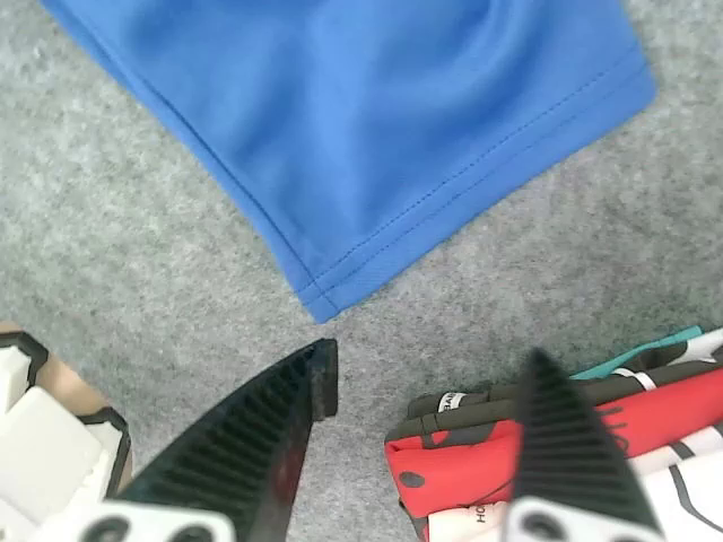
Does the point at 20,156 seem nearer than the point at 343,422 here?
Yes

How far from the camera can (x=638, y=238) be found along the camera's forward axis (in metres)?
0.208

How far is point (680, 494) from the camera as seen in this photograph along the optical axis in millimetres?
191

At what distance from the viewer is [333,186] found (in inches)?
7.91

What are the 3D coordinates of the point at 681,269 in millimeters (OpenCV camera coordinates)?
(130, -1, 215)

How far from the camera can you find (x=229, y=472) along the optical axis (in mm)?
86

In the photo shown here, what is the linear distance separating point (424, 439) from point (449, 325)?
0.050 m

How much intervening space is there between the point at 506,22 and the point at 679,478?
0.585ft

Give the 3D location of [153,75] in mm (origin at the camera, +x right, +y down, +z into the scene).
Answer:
(-79, -71, 184)

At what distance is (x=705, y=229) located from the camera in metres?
0.206

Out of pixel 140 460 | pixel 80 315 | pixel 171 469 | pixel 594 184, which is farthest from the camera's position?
pixel 140 460

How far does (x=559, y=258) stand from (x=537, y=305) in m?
0.024

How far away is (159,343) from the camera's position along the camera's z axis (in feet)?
0.767

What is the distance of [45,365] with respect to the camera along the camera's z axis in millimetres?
241

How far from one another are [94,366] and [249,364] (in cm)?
7.2

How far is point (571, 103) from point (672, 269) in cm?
8.6

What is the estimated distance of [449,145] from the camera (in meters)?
0.194

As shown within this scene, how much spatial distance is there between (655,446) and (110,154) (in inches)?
9.40

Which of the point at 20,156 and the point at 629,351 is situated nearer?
the point at 20,156

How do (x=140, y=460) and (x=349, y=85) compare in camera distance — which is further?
(x=140, y=460)

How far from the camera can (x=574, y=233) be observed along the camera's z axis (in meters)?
0.208

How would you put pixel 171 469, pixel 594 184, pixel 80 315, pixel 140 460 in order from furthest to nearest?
pixel 140 460, pixel 80 315, pixel 594 184, pixel 171 469

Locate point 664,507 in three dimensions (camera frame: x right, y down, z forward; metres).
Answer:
(0.110, 0.089, 0.192)
